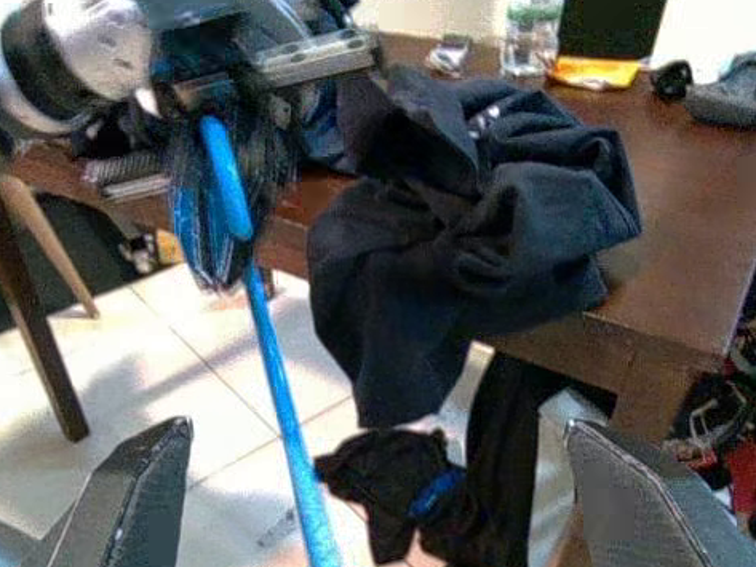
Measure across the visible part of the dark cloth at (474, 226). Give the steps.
Real size ≈ 24.0 cm
Opposite edges: (452, 385), (496, 81)
Apparent size = √((496 - 452)² + (385 - 81)²) = 307 px
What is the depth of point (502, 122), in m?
0.474
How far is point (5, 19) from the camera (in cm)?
29.9
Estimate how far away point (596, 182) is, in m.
0.420
